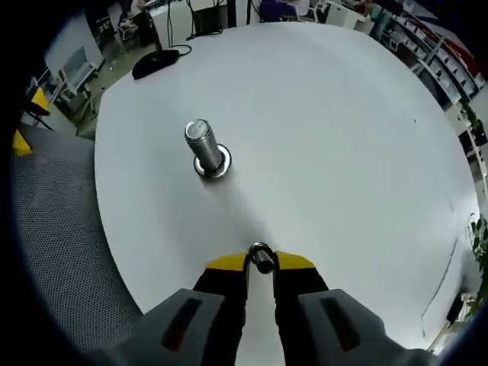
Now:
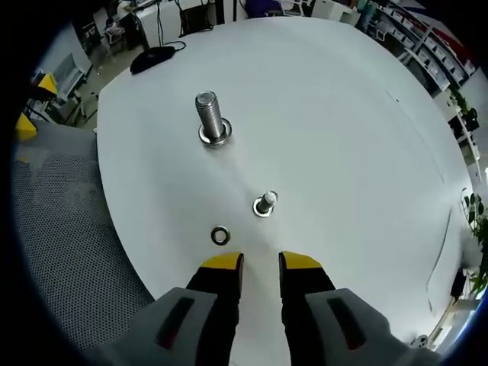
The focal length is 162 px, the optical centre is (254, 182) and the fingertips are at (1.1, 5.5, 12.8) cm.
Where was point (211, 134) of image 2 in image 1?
[207, 167]
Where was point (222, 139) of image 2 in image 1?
[220, 172]
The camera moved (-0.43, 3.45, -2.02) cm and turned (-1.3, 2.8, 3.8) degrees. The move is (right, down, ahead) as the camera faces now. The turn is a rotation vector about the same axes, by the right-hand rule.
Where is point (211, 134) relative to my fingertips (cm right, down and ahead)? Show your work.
Same point in image 1: (207, 167)
Lens distortion: too large to triangulate
Estimated depth: about 15.4 cm
Right of the camera: about -4.4 cm
Down from the camera: about -4.8 cm
From the fingertips = (right, down, depth) - fingertips = (-4.4, -4.8, 15.4) - (1.1, 5.5, 12.8) = (-5.5, -10.3, 2.6) cm
Is that point where the fingertips would close? no
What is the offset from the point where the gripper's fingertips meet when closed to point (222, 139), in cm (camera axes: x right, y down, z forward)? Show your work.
Same point in image 1: (220, 172)
Lens distortion: small
Without the rotation = (220, 172) rotated by (1.3, -2.8, -3.8) degrees = (211, 171)
Disparity in y = 171 - 139 = 32 px
Pixels from centre = 171 - 182 = -11 px
Depth = (focal length * move down - pixels from centre * move ahead) / disparity = (162 * 3.45 - (-11) * (-2.02)) / 32 = (558.9 - 22.22) / 32 = 536.68 / 32 = 16.8 cm
Right of the camera: about -3.5 cm
Down from the camera: about -4.6 cm
From the fingertips = (right, down, depth) - fingertips = (-3.5, -4.6, 16.8) - (1.1, 5.5, 12.8) = (-4.6, -10.1, 4.0) cm
Is that point where the fingertips would close? no
